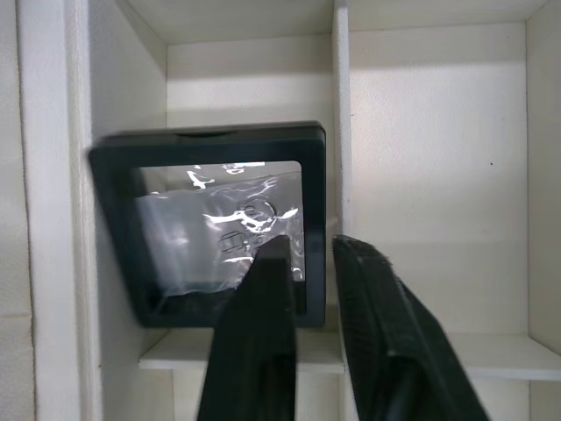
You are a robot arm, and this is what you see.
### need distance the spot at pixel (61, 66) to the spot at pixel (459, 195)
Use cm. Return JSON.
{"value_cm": 15.9}

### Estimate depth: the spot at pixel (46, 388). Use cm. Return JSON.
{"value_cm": 10.7}

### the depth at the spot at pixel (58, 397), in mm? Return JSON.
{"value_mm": 110}

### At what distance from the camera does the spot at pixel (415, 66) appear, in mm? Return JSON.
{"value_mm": 148}

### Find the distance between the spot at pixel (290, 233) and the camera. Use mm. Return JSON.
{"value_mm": 105}

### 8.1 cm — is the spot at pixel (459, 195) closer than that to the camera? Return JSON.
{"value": false}

